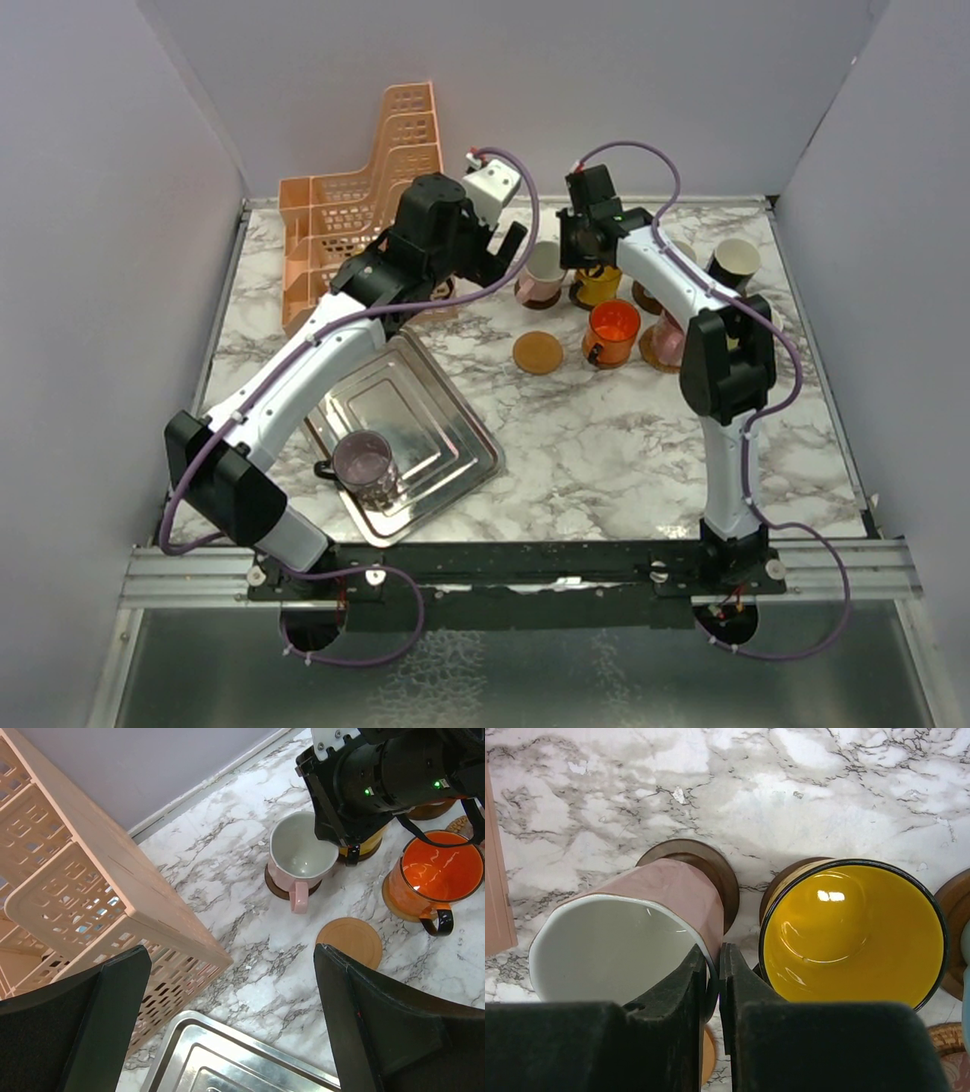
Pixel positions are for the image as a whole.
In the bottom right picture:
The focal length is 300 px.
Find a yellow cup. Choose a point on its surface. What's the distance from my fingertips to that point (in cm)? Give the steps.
Where the fingertips would meet: at (715, 948), depth ≈ 14.9 cm
Yellow cup: at (849, 933), depth ≈ 22.2 cm
Ahead = object depth - fingertip depth = 22.2 - 14.9 = 7.3 cm
Right of the fingertips ≈ 9.7 cm
Down from the fingertips ≈ -0.2 cm
Total distance = √(ahead² + right² + down²) = √(7.3² + 9.7² + (-0.2)²) = 12.1 cm
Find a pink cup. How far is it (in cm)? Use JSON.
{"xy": [621, 933], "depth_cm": 17.2}
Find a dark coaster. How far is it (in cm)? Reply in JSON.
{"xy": [712, 861], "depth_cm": 23.1}
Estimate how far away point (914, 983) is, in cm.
15.0
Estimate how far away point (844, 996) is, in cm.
18.0
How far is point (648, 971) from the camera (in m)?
0.178
